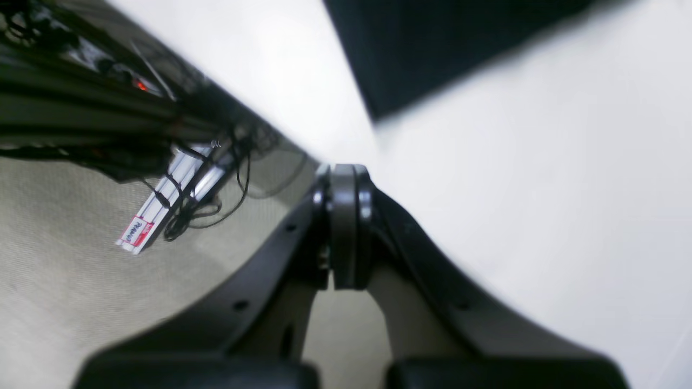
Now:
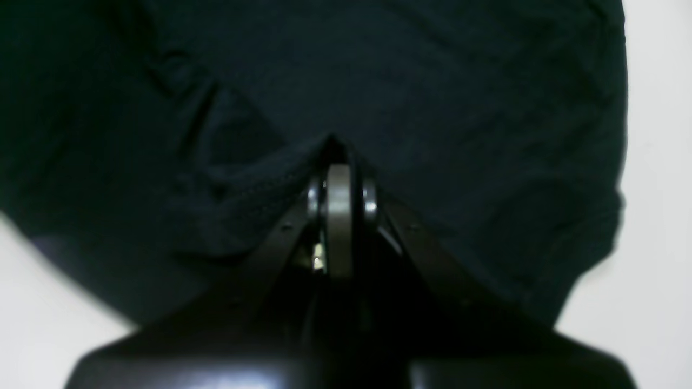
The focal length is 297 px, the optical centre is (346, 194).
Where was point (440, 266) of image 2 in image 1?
on the gripper
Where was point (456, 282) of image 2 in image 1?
on the gripper
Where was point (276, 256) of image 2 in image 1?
on the gripper
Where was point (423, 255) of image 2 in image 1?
on the gripper
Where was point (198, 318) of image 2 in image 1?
on the gripper
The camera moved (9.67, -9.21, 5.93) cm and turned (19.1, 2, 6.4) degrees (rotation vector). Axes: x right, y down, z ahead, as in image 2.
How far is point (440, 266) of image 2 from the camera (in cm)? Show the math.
Same point in image 1: it moves with the camera, so can't triangulate
Estimated depth ≈ 6.8 cm
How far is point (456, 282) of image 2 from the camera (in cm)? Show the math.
Same point in image 1: it moves with the camera, so can't triangulate
Estimated depth ≈ 6.3 cm
